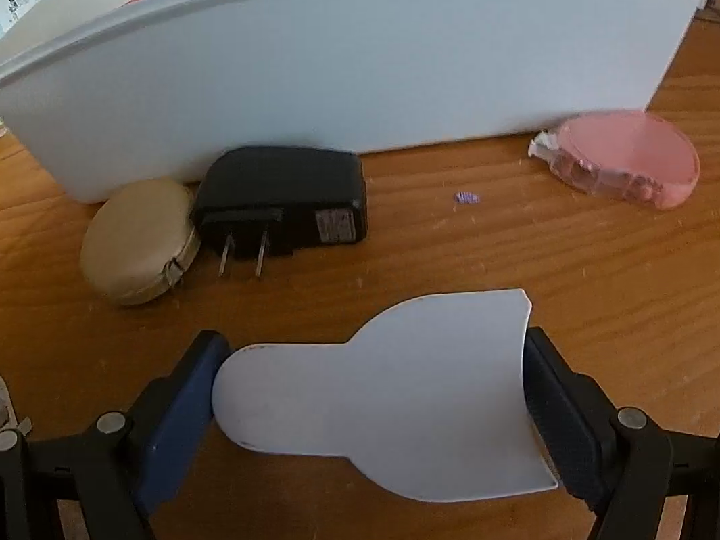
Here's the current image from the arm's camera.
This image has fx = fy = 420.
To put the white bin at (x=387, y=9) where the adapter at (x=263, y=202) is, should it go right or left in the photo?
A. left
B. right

A

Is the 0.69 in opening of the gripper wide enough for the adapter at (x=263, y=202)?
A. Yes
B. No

B

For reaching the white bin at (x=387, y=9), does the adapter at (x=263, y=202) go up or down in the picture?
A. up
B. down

A

